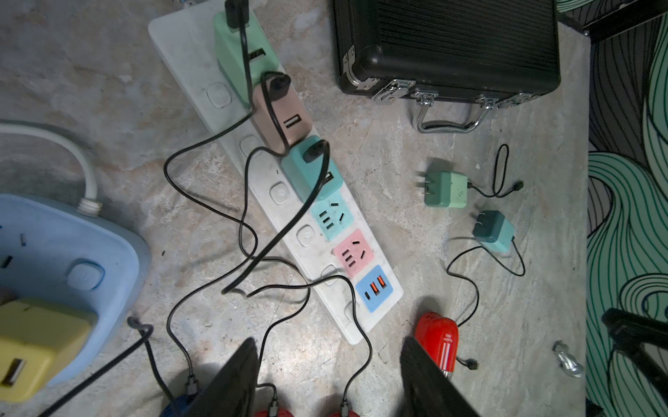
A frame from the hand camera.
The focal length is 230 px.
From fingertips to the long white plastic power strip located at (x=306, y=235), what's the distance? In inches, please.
4.7 inches

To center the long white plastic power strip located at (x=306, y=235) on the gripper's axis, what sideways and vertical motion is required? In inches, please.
left by 0.8 inches, down by 0.9 inches

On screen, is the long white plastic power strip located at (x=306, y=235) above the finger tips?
yes

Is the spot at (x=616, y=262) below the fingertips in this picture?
no

